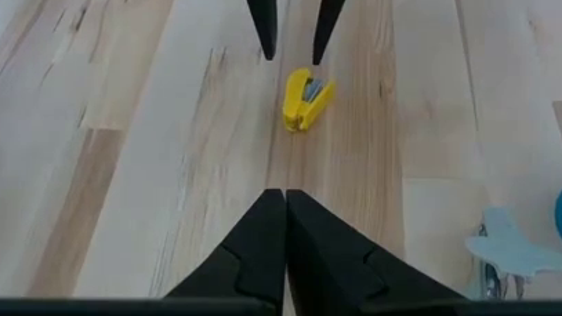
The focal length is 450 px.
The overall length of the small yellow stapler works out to 0.04 metres.
